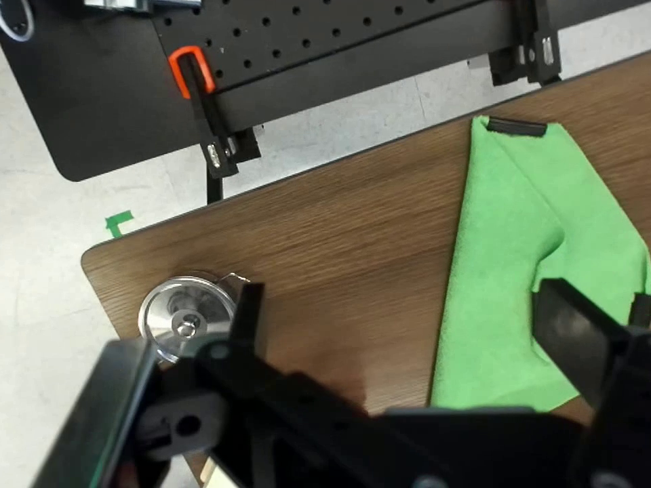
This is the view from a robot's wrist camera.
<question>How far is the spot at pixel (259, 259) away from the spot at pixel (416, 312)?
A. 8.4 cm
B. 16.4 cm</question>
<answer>B</answer>
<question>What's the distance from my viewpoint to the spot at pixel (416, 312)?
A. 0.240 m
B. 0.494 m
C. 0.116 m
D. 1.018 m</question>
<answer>B</answer>
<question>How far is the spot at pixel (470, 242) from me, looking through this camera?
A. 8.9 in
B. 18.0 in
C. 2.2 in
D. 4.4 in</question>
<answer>B</answer>
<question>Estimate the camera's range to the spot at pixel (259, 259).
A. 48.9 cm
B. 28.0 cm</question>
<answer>A</answer>
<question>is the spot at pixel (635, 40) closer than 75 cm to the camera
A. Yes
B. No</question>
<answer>B</answer>
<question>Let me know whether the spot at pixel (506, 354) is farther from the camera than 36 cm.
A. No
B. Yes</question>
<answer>B</answer>
